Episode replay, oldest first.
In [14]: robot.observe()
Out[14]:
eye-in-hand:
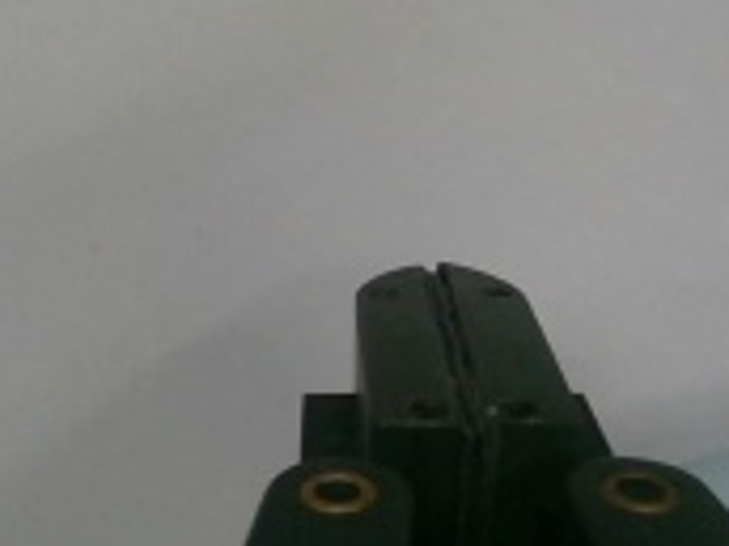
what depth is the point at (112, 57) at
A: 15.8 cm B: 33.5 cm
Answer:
A
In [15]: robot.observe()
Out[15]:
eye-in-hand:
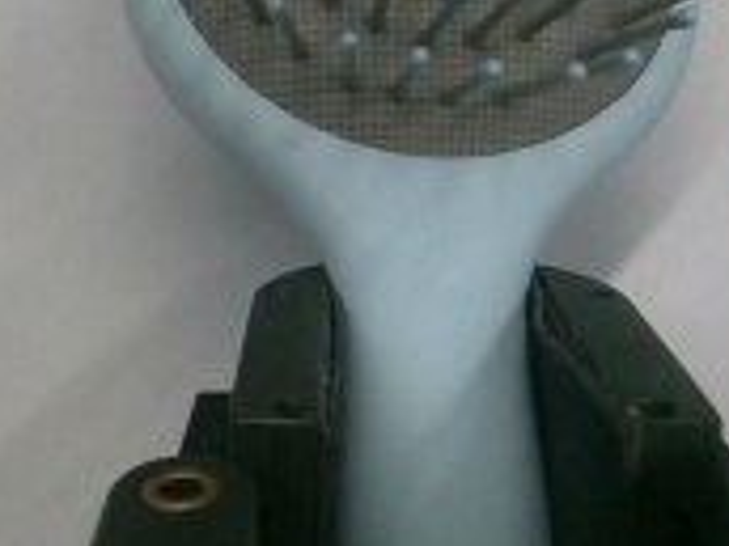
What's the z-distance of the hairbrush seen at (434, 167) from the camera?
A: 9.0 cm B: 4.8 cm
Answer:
A
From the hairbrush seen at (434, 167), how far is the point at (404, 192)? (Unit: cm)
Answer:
0.4 cm
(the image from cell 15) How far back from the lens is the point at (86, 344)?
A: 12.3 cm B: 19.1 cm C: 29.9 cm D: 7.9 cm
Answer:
A
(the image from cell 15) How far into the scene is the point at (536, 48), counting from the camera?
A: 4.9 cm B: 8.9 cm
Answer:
B
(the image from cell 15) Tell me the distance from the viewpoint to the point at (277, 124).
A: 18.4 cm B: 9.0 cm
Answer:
B
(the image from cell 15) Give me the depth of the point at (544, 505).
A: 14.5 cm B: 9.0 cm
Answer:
B
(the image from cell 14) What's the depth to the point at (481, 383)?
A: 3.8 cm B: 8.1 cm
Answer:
B
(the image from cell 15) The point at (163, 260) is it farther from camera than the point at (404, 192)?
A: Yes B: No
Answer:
A
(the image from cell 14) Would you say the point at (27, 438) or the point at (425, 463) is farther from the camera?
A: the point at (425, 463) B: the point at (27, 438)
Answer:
B
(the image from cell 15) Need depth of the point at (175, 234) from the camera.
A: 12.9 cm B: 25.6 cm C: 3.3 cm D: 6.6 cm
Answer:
A
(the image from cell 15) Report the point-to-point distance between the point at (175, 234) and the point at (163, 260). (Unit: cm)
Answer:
0.4 cm
